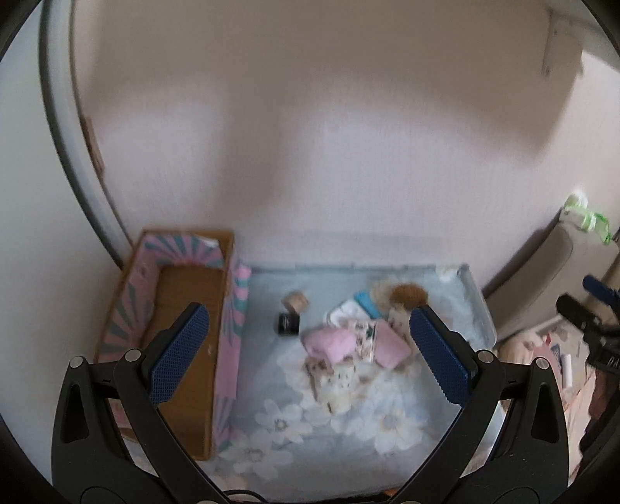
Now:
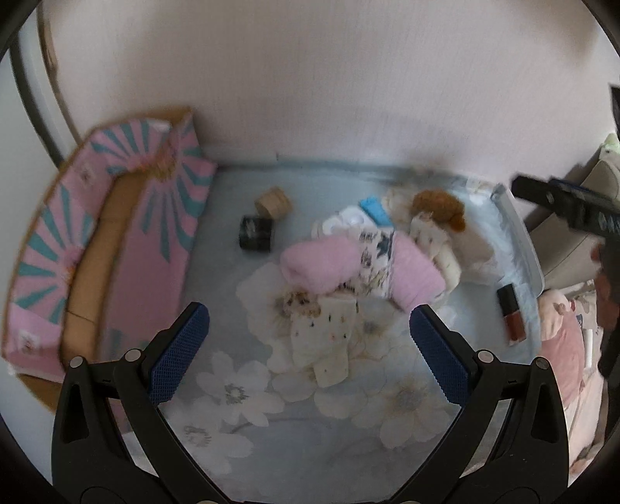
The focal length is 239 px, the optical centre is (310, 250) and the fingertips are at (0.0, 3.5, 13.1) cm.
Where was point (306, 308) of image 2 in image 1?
[324, 371]
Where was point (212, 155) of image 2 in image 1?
[247, 263]
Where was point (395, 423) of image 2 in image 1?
[383, 436]
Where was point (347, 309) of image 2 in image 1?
[349, 370]
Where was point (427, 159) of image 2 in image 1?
[404, 258]
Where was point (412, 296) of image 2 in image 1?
[389, 359]
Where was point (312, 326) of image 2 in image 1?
[328, 381]
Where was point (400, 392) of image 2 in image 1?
[385, 417]
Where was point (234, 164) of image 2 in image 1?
[264, 270]
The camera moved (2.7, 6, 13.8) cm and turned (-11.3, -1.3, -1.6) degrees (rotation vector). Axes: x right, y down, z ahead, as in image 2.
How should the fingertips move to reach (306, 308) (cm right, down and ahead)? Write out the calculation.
Match in image 1: (324, 371)
Lens distortion: small
Corrected for the turn = (324, 371) rotated by (11.3, 1.3, 1.6) degrees = (326, 317)
Disparity in x = 326 − 306 = 20 px
Pixels from centre = 326 − 310 = 16 px
Depth = (focal length × move right − pixels from centre × move ahead) ÷ disparity = (239 × 2.7 − 16 × 13.8) ÷ 20 = (645.3 − 220.8) ÷ 20 = 424.5 ÷ 20 = 21.2 cm
Right of the camera ≈ -0.4 cm
Down from the camera ≈ 5.3 cm
From the fingertips = (right, down, depth) − fingertips = (-0.4, 5.3, 21.2) − (0.0, 3.5, 13.1) = (-0.4, 1.8, 8.1) cm
Between the fingers? no
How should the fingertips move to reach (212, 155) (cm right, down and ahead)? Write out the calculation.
Match in image 1: (247, 263)
Lens distortion: too large to triangulate
Estimated depth ≈ 27.2 cm
Right of the camera ≈ -12.7 cm
Down from the camera ≈ -12.3 cm
From the fingertips = (right, down, depth) − fingertips = (-12.7, -12.3, 27.2) − (0.0, 3.5, 13.1) = (-12.7, -15.8, 14.1) cm
Between the fingers? no
